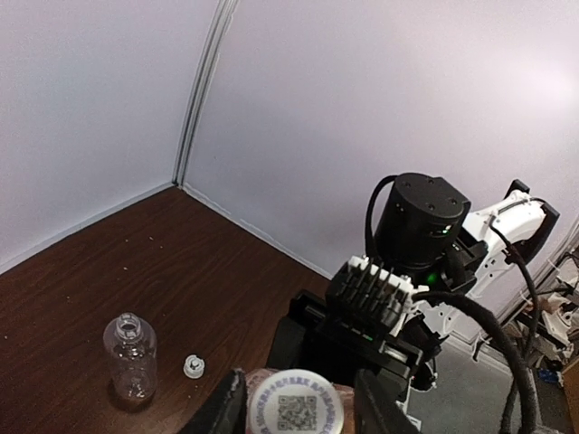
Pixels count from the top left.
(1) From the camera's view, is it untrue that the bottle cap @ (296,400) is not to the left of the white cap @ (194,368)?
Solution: No
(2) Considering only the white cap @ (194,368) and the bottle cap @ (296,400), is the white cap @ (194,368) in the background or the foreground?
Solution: The background
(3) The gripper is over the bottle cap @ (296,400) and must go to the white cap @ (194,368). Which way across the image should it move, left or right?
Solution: Left
